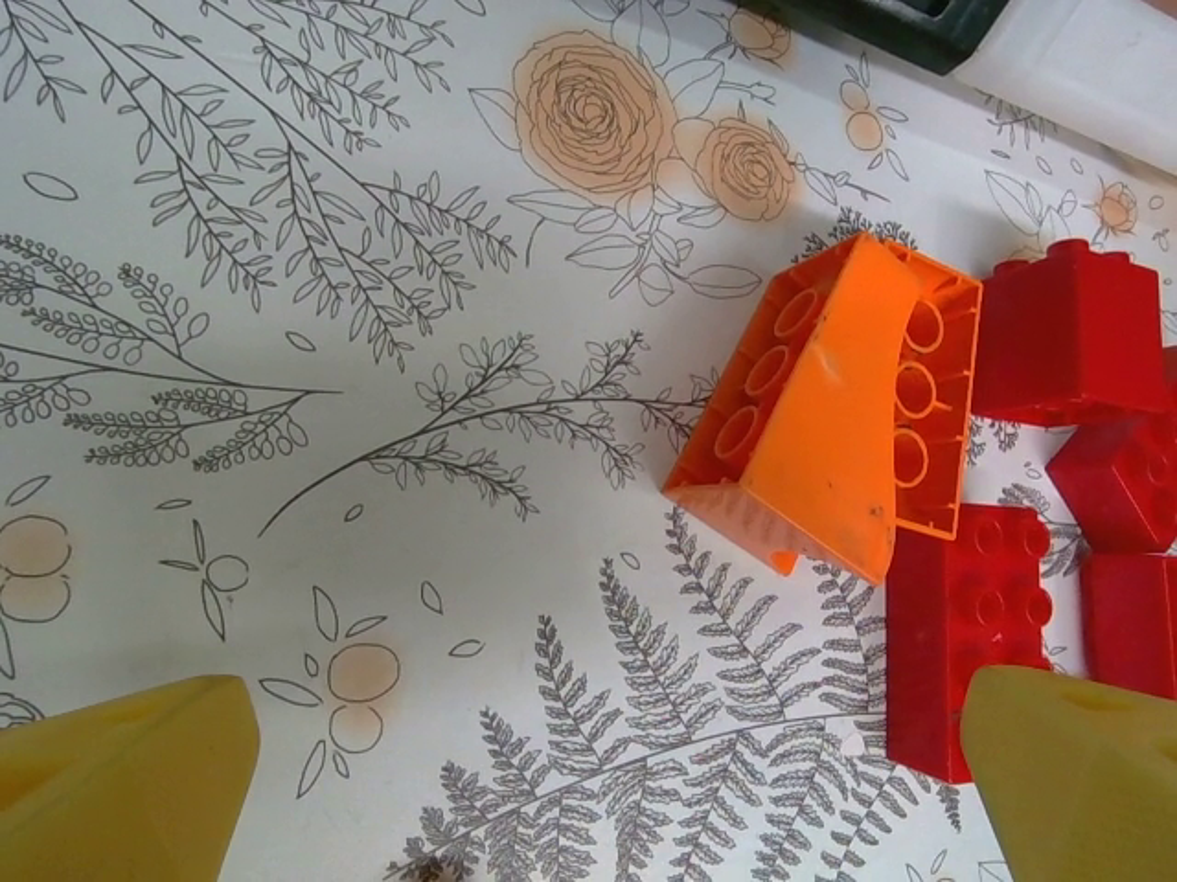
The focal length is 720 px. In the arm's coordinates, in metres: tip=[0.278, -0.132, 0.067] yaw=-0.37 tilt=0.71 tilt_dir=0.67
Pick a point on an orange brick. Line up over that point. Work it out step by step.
Orange brick: pixel (837, 425)
Where the gripper would land: (499, 651)
Offset right in the picture ≈ 0.058 m
Offset up in the picture ≈ 0.043 m
Picture right, in the arm's axes = (cos(yaw), sin(yaw)) = (cos(-0.37), sin(-0.37)) = (0.932, -0.362)
Picture up, in the arm's axes = (-sin(yaw), cos(yaw)) = (0.362, 0.932)
Move = offset right * picture right + offset up * picture up = 0.058 * (0.932, -0.362) + 0.043 * (0.362, 0.932) = (0.070, 0.019) m
New position = tip + move = (0.278, -0.132) + (0.070, 0.019) = (0.348, -0.113) m
Length of the move = sqrt(0.070^2 + 0.019^2) = 0.073 m
Lined up to begin with (within 0.02 m)? 0.073 >= 0.02, so no
